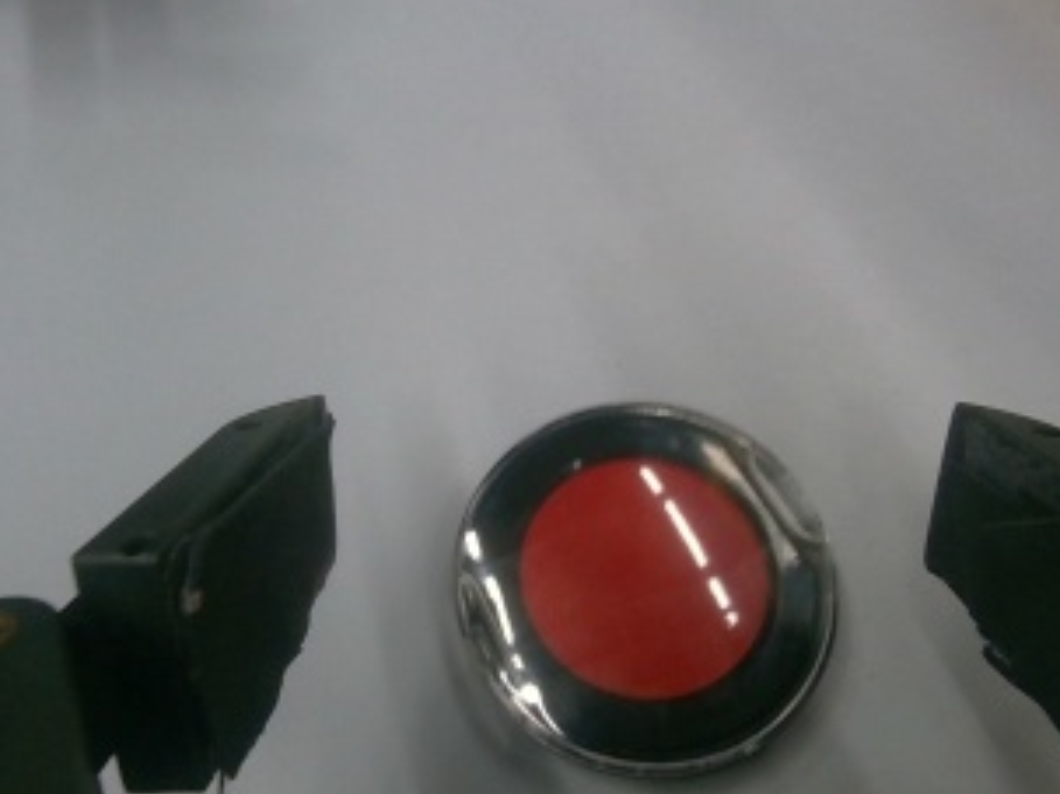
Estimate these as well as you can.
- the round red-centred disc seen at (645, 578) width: 4 centimetres
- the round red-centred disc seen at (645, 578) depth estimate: 12 centimetres
